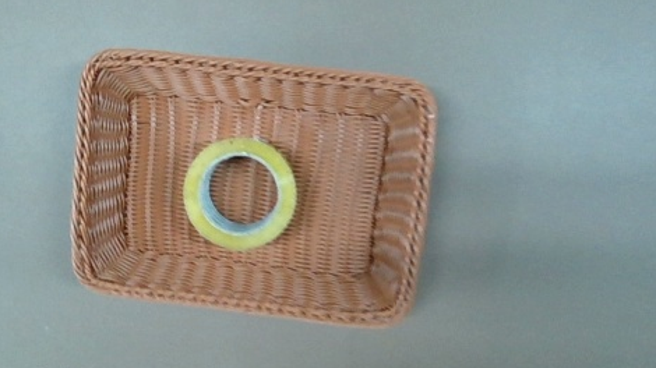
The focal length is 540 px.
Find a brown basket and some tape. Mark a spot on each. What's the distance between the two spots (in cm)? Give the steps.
Brown basket: pixel (353, 133), depth: about 57.2 cm
Tape: pixel (233, 236), depth: about 55.3 cm
Gap across the image: about 16.6 cm
Depth gap = 57.2 - 55.3 = 1.9 cm
Straight-line distance = sqrt(gap across the image^2 + depth gap^2) = sqrt(16.6^2 + 1.9^2) = 16.7 cm
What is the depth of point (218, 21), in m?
0.563
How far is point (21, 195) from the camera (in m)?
0.599
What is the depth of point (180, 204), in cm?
59.4
